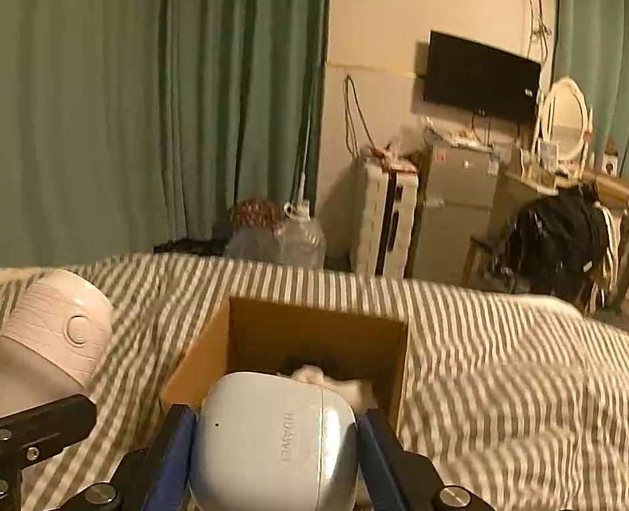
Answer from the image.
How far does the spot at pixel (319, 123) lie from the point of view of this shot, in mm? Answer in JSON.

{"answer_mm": 2297}

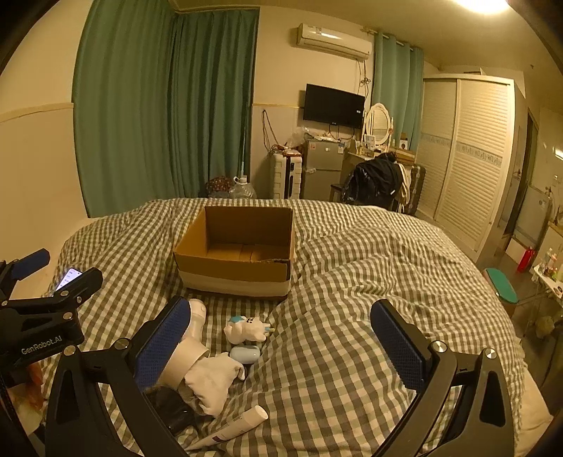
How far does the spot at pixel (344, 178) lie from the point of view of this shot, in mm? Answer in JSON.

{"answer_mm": 2277}

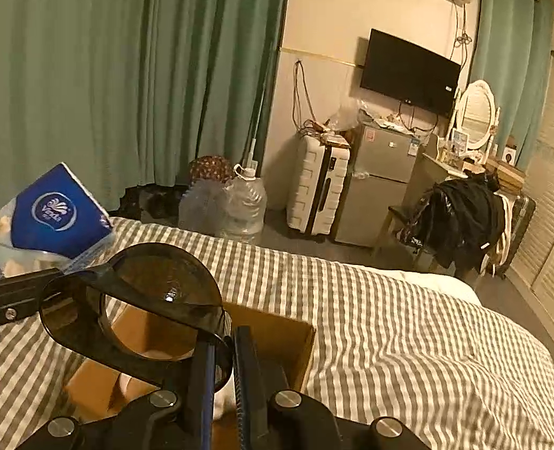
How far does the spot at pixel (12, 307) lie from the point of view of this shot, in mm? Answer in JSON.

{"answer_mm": 92}

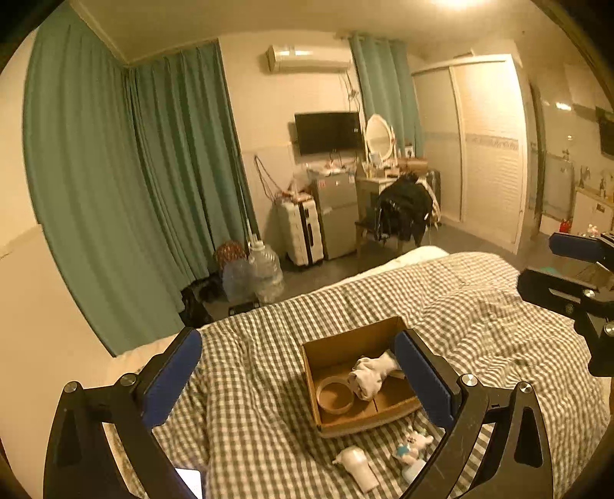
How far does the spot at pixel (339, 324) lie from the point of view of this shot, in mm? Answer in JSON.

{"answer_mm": 604}

